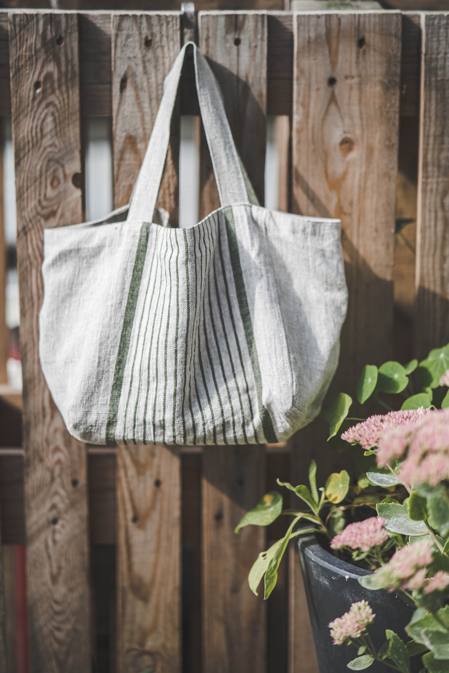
Prompt: Give your best guess for how wide the linen tote bag near column 192, row 307 is. Round it. Reply in plain English.
Response: About 0.43 metres across.

Prompt: Give your best guess for how wide the weathered wood plank near column 142, row 101 is. Round it. Reply in plain English.
Response: About 0.10 metres across.

Prompt: Tell me how long the pink flower cluster near column 380, row 427 is, end to end. Round it. Reply in plain English.
Response: That's around 0.10 metres.

Prompt: Depth of the weathered wood plank near column 142, row 101 from the viewer? Round it. Reply in plain English.
Response: It's roughly 0.89 metres from the lens.

Prompt: What length does the green leaf near column 277, row 561 have? Round it. Reply in plain English.
Response: About 0.10 metres, I think.

